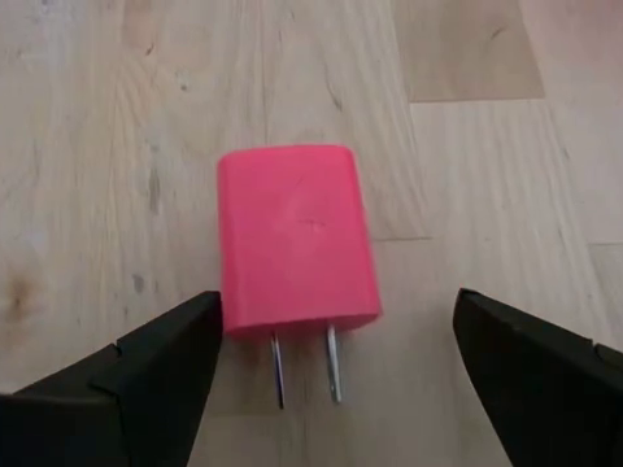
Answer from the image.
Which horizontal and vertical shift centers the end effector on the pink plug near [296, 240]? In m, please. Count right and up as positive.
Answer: (-0.010, 0.024)
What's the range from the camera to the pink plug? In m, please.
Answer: 0.088
